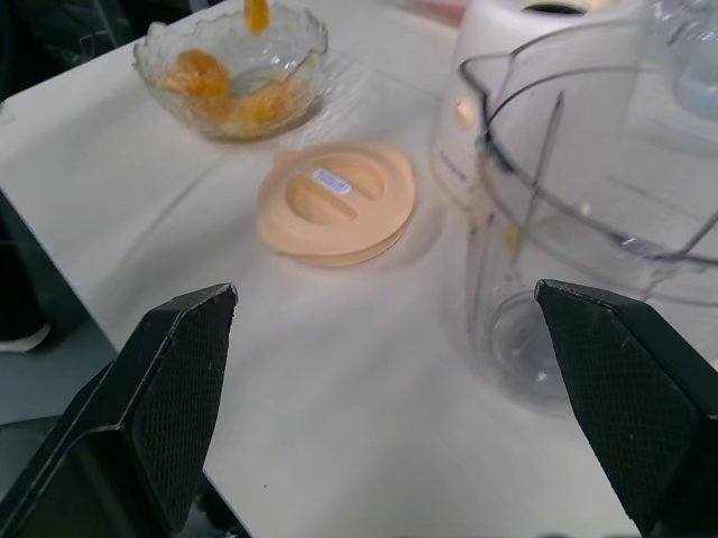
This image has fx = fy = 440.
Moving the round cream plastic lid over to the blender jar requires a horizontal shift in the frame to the right.
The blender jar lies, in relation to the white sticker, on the right side of it in the image.
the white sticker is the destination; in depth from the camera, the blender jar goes farther
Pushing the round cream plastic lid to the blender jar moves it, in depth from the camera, closer
